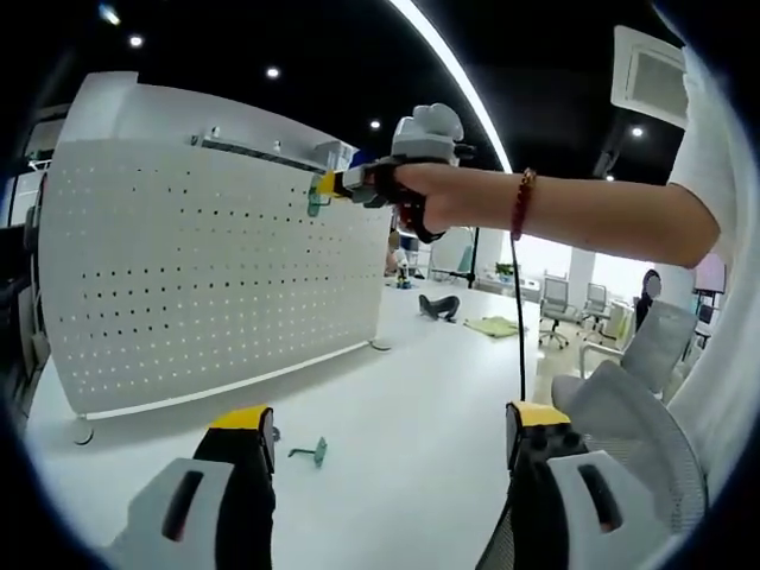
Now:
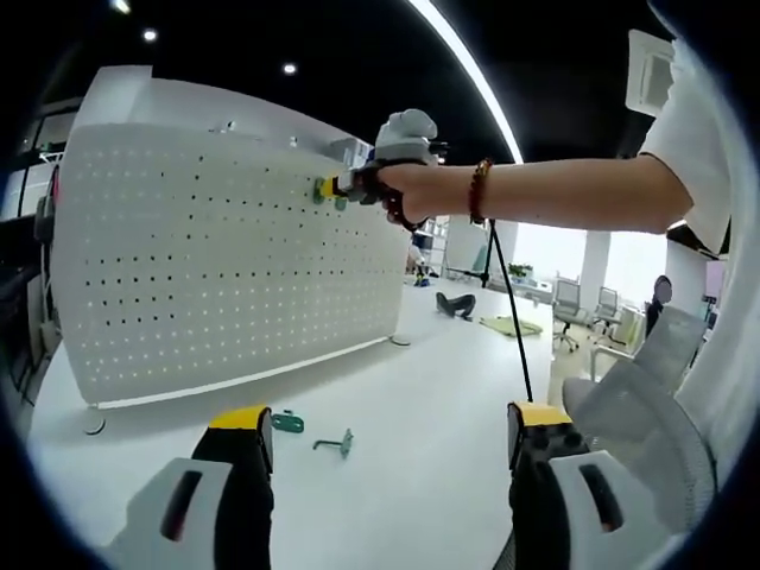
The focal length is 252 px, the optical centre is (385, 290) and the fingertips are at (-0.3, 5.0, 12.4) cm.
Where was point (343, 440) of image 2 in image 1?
[316, 448]
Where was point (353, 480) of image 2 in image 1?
[331, 487]
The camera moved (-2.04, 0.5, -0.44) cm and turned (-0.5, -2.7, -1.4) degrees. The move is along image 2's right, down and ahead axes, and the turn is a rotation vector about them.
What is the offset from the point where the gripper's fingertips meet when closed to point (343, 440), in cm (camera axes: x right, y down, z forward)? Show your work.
In image 1: (316, 448)
Lens distortion: too large to triangulate
Depth by eye ≈ 25.7 cm
Right of the camera ≈ -5.0 cm
Down from the camera ≈ 17.7 cm
From the fingertips = (right, down, depth) - fingertips = (-5.0, 17.7, 25.7) - (-0.3, 5.0, 12.4) = (-4.7, 12.7, 13.3) cm
Is that point where the fingertips would close? no
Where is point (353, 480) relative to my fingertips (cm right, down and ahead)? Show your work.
In image 1: (331, 487)
Lens distortion: too large to triangulate
Depth by eye ≈ 21.6 cm
Right of the camera ≈ -3.5 cm
Down from the camera ≈ 20.7 cm
From the fingertips = (right, down, depth) - fingertips = (-3.5, 20.7, 21.6) - (-0.3, 5.0, 12.4) = (-3.2, 15.7, 9.2) cm
Is that point where the fingertips would close? no
